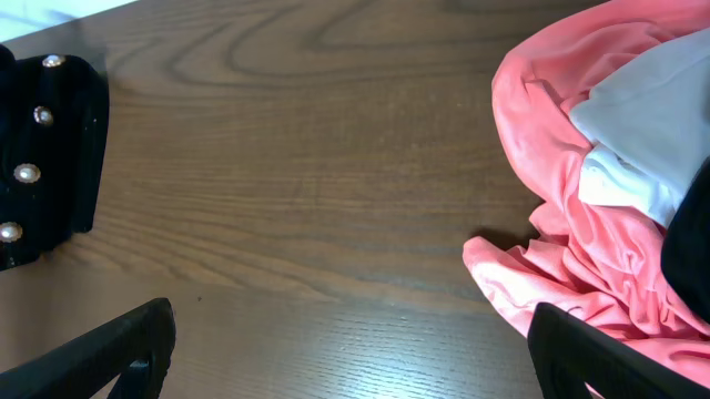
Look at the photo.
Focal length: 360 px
Prompt: Looking down the gripper's axis, how far ahead of the tips is the white garment at pixel (641,115) in cm?
Response: 13.7

Prompt: If we only count the gripper's forward direction, how far is the pink garment at pixel (585,269) from the fingertips in cm?
Response: 11.0

Prompt: My fingers vs the white garment at pixel (641,115): how far apart, left to right in cm? Positive means right.
Response: +16.7

Prompt: Is the gripper currently to the right of the pink garment at pixel (585,269), so that it must move left? Reply YES or NO.
Response: NO.

Prompt: What's the vertical misalignment between the gripper heading and the white garment at pixel (641,115), seen in the wrist cam in cm? Use signs: + is up.
Response: +2.9

